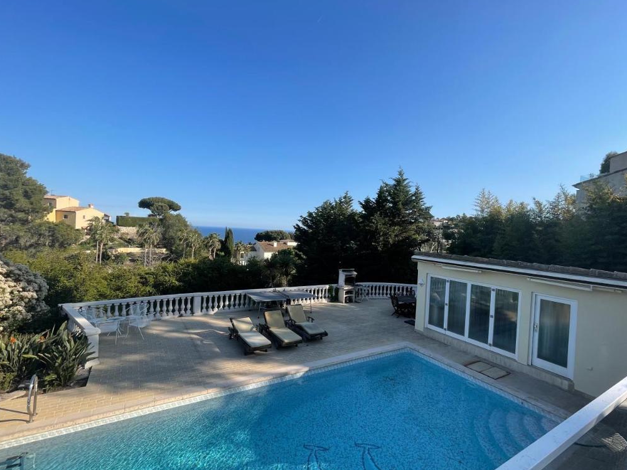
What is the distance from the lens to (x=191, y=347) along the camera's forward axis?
31.2 feet

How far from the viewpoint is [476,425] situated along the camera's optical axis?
6.26 meters

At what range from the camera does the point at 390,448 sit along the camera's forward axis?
5.56 metres

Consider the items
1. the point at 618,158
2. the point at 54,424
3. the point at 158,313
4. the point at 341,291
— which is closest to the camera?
the point at 54,424

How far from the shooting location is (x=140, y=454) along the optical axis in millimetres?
5332

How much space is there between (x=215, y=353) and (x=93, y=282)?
21.5 ft

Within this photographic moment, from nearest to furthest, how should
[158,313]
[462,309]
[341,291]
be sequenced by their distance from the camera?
[462,309] < [158,313] < [341,291]

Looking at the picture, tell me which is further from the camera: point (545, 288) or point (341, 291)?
point (341, 291)

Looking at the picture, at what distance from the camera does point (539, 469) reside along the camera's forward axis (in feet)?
5.10

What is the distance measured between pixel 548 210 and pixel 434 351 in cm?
1012

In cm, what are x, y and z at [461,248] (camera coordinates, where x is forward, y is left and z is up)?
(1850, -904, -83)

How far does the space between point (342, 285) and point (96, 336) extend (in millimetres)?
11408

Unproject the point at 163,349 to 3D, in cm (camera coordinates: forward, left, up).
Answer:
(925, 441, -341)

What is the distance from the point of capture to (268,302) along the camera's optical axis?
1368 centimetres

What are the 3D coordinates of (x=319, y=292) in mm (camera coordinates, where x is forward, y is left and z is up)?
(17016, -383, -3180)

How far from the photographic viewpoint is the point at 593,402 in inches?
77.3

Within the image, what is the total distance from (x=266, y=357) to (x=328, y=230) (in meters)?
16.1

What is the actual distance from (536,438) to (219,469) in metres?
6.01

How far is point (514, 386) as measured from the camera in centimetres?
736

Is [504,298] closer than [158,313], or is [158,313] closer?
[504,298]

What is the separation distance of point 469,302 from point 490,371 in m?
2.26

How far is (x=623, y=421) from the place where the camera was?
211cm

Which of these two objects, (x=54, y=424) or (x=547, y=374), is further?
(x=547, y=374)
